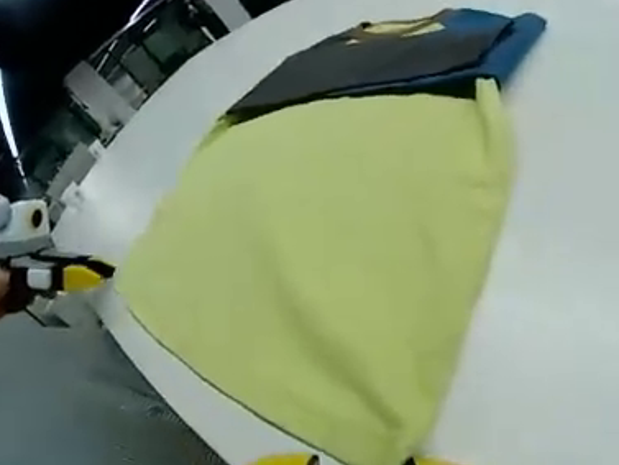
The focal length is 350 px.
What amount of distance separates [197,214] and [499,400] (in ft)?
0.931

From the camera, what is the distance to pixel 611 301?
89 mm

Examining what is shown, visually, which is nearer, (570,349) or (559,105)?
(570,349)

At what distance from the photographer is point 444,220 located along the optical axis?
0.152m

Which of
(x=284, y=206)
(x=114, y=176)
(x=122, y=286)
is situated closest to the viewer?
(x=284, y=206)

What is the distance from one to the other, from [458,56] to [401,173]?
0.405 ft

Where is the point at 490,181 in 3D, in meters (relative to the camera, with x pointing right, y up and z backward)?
(0.085, 0.027, -0.150)

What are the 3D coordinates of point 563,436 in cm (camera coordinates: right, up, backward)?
(8.3, -6.4, -7.6)

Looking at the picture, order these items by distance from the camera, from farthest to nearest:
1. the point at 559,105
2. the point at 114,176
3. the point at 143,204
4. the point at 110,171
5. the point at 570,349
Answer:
the point at 110,171
the point at 114,176
the point at 143,204
the point at 559,105
the point at 570,349

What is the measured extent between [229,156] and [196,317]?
17.9 centimetres

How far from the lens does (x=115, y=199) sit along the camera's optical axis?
2.002 ft

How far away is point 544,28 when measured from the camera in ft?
0.731

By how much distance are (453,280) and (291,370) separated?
8.6cm

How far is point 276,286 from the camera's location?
194 millimetres

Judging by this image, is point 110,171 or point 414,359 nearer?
point 414,359

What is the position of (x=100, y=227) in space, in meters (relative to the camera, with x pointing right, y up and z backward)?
(-0.395, 0.026, -0.572)

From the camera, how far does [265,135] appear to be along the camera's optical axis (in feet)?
1.053

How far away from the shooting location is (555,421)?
8.1cm

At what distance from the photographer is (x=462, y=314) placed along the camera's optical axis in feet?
0.405

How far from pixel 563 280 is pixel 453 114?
4.91 inches

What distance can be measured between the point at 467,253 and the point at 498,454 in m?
0.083

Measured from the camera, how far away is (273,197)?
0.247 metres

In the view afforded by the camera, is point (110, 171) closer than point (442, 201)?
No
